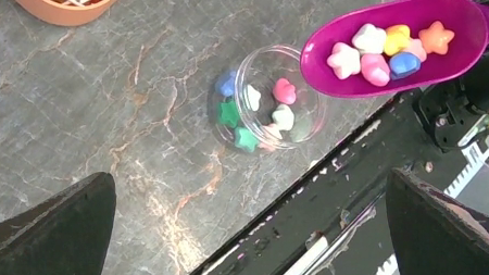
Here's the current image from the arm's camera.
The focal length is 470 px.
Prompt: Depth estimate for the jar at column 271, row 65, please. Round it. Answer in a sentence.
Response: The jar at column 271, row 65 appears at a camera distance of 44 cm.

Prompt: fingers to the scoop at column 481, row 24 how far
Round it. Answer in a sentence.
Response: The separation between the fingertips and the scoop at column 481, row 24 measures 22 cm.

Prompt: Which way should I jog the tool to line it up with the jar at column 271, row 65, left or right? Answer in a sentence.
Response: The lateral correction needed for the jar at column 271, row 65 is to the right.

